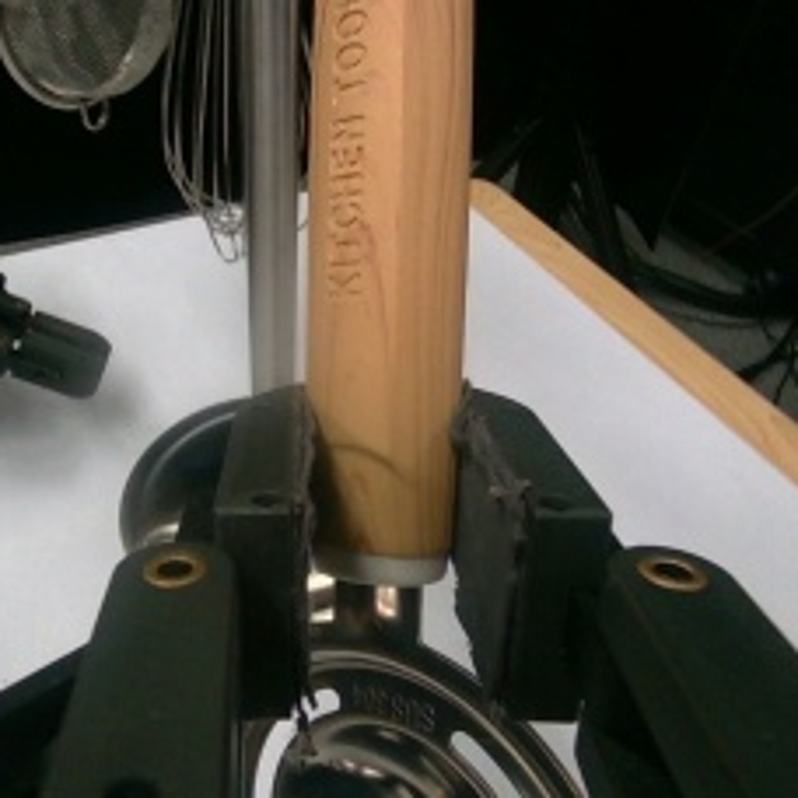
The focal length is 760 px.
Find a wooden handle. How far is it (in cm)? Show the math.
Position in the image: (390, 99)
Opposite edges: (309, 292), (463, 292)
Apparent size = 463 − 309 = 154 px
Real size ≈ 2.0 cm
Depth = focal length × real size ÷ apparent size = 760 × 2.0 ÷ 154 = 9.9 cm
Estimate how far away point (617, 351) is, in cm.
45.2
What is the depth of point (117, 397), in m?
0.42
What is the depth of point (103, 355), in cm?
35.9
